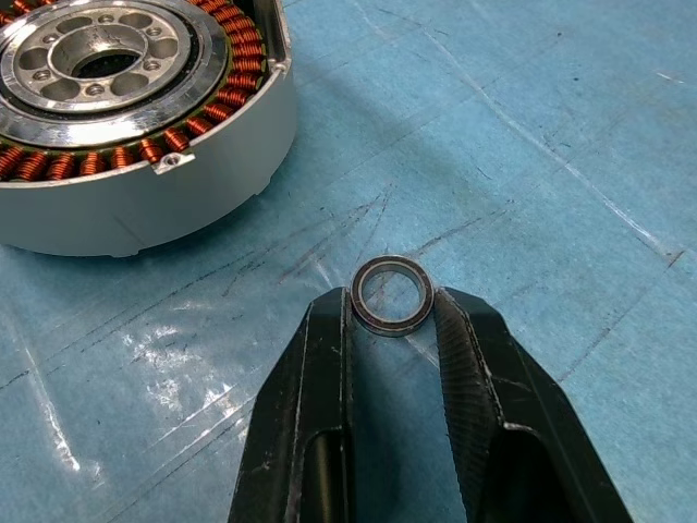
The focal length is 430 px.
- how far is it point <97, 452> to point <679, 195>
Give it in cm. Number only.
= 17.0
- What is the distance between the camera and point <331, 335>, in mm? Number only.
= 76
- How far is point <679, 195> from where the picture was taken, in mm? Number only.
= 131
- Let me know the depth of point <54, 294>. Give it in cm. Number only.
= 10.7
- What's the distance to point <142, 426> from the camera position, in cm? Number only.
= 9.3
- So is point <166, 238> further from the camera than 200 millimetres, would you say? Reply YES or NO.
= NO
